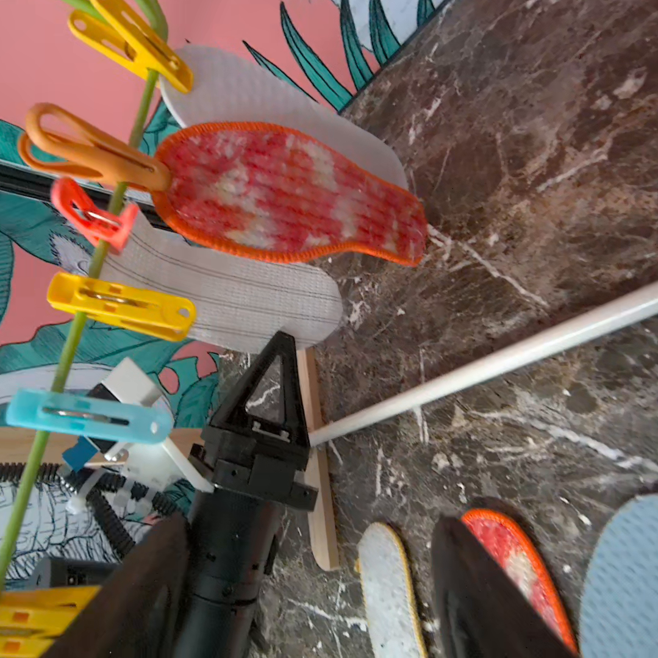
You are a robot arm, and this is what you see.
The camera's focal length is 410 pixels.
What planar nudge makes the fingers point straight at the white dimpled insole near (260, 97)? Measure in metres. Tell me briefly. Approximately 0.027 m to the left and 0.081 m up.
How far away along the pointing direction is the yellow peg near (2, 619) from the gripper fingertips? Measure in metres. Tell me briefly. 0.012 m along the approach axis.
I'm the arm. In my wrist camera, how far is the red-orange insole near (293, 197) above or below where I'm pointing? Measure in metres. Tell me briefly. 0.031 m up.
remaining fingertip advance to the white dimpled insole near (260, 97)? Measure in metres. Answer in a sentence. The white dimpled insole near (260, 97) is 0.203 m ahead.
how far is the white striped insole near (230, 300) in front of gripper along the direction its pointing
Measure in metres. Tell me briefly. The white striped insole near (230, 300): 0.184 m.
For alignment with the yellow peg near (2, 619), what lateral step should the arm take? Measure in metres. Tell me briefly. Best guess: 0.098 m to the left.
Which way must you shift to be aligned with the white striped insole near (230, 300): left or right? Answer in a sentence. I'd say left.
What's the remaining forward stroke to the red-orange insole near (293, 197)? Measure in metres. Tell me briefly. Around 0.180 m forward.
